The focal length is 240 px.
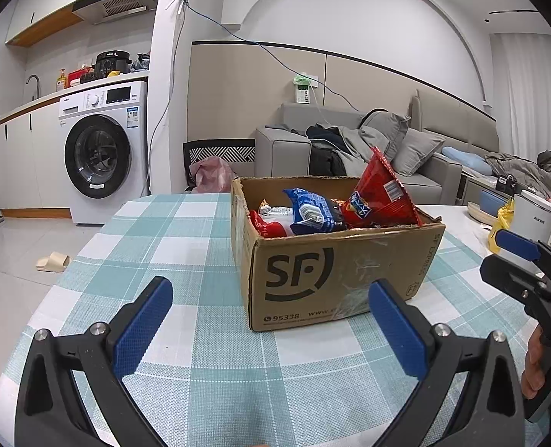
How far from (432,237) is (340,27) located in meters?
2.128

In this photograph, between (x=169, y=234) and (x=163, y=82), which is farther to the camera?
(x=163, y=82)

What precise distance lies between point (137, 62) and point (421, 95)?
7.699ft

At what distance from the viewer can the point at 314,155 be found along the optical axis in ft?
3.753

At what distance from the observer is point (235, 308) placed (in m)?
0.247

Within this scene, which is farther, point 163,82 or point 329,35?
point 329,35

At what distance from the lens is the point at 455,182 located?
1.339 metres

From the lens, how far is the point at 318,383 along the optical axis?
0.166 metres

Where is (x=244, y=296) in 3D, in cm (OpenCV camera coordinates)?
(-3.2, 7.5, 23.5)

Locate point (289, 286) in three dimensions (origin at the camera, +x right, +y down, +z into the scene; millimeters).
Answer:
(12, 53, 193)

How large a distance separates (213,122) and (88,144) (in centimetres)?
95.8

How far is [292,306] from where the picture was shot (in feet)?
0.675

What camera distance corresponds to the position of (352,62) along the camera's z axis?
5.223 feet

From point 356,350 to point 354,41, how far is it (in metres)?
2.234

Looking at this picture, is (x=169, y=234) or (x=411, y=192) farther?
(x=411, y=192)

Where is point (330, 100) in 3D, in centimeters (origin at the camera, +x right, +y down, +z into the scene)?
(45.6, -100.1, 171.4)

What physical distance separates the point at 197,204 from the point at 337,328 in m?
0.393

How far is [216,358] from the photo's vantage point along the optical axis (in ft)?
0.609

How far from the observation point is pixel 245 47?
1435mm

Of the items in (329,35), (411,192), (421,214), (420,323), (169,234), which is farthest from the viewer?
(329,35)

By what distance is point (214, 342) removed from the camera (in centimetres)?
20.2

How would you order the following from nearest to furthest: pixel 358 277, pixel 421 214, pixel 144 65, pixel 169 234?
1. pixel 358 277
2. pixel 421 214
3. pixel 169 234
4. pixel 144 65

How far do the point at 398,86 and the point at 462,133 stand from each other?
1006 millimetres
